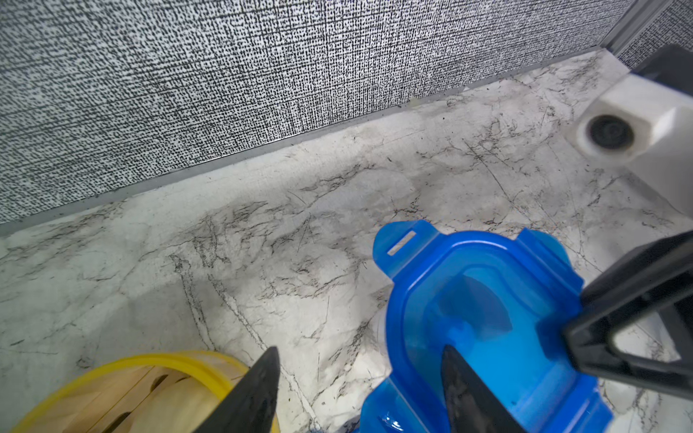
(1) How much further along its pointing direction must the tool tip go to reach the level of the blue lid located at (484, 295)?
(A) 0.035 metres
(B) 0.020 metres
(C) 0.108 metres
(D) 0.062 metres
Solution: B
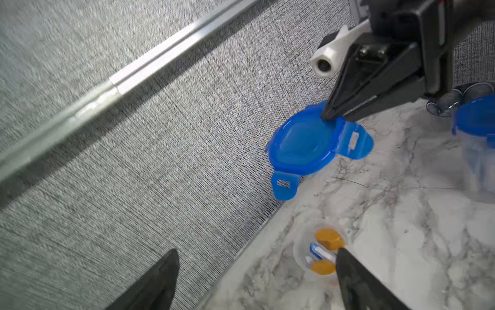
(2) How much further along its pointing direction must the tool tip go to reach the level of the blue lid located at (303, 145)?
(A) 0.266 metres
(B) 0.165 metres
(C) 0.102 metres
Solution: C
